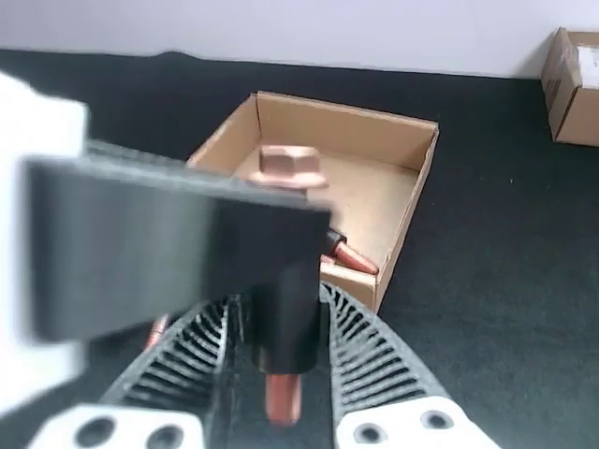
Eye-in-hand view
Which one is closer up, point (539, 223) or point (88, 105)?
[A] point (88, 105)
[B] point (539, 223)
B

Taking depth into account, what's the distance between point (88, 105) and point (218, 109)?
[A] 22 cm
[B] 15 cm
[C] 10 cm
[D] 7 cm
B

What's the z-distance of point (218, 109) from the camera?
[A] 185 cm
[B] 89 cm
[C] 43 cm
C

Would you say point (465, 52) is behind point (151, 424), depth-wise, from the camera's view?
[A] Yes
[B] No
A

